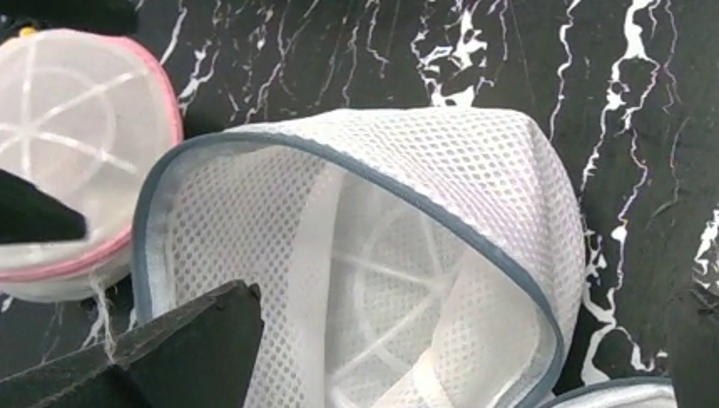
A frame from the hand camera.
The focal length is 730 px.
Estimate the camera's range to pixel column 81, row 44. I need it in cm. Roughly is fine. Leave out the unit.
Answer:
47
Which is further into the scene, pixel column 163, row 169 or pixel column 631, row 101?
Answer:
pixel column 631, row 101
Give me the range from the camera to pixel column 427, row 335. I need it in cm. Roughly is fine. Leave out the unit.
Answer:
36
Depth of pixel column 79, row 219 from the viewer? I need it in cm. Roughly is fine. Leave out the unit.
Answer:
23
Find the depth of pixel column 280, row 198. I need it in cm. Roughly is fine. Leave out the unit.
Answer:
34
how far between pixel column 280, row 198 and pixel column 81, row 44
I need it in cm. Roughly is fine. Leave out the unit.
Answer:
20
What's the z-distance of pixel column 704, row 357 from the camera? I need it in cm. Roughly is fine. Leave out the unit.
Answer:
11
